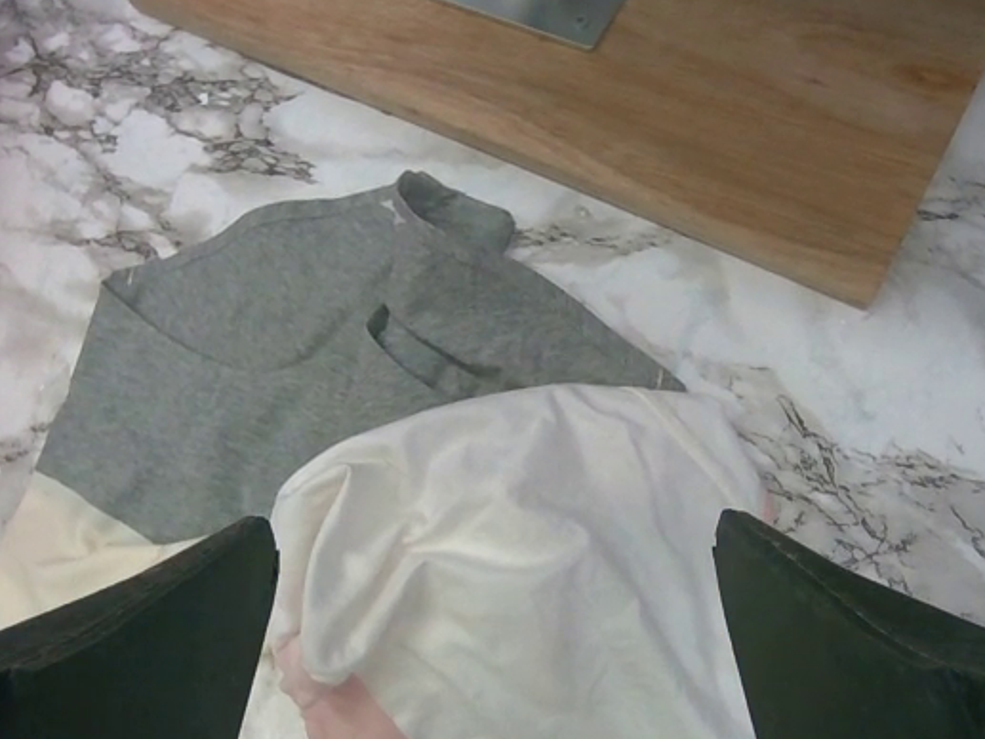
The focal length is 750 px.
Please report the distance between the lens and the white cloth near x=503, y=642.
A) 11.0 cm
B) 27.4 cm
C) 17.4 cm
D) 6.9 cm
B
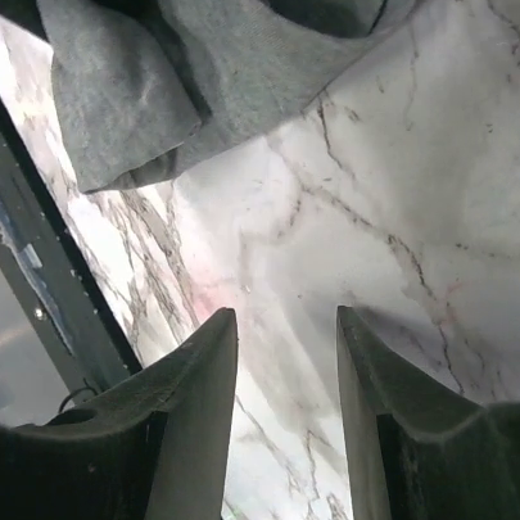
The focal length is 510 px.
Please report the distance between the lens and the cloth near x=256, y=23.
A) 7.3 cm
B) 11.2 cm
B
